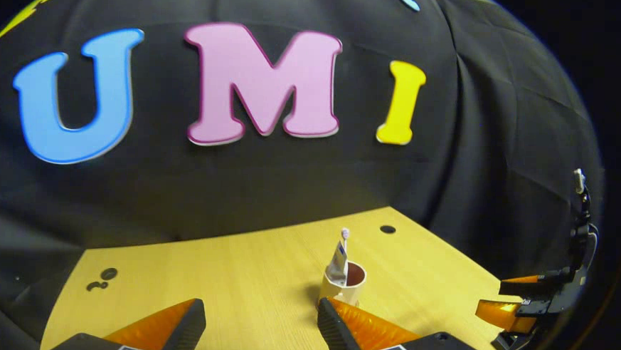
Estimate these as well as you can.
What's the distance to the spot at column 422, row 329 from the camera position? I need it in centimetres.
Approximately 29.6 centimetres.
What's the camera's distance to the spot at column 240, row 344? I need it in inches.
Approximately 10.2 inches.
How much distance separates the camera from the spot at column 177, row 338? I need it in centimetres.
Approximately 6.5 centimetres.
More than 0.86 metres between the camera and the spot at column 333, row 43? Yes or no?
No.
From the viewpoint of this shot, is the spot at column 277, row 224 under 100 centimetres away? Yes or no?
Yes.
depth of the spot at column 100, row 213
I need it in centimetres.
Approximately 36.5 centimetres.
